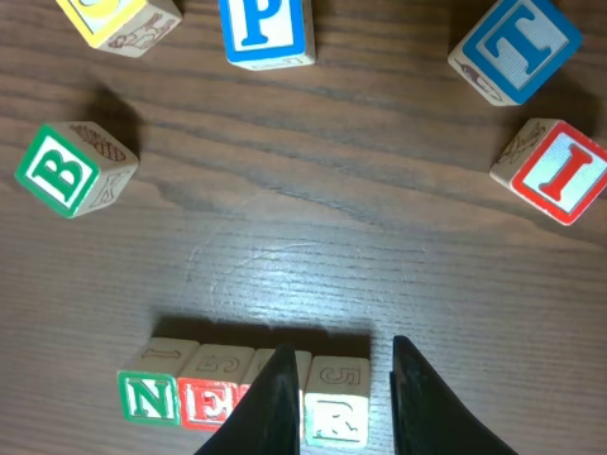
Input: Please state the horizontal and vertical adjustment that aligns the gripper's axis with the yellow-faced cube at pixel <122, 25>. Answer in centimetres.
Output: Shift 7.9 centimetres left and 7.6 centimetres up.
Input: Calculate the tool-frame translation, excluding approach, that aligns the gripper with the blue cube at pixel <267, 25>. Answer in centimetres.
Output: Move the gripper 2.4 centimetres left and 7.5 centimetres up.
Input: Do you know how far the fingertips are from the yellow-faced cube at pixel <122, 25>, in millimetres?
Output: roughly 147 millimetres
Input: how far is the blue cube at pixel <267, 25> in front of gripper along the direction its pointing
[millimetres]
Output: 92 millimetres forward.
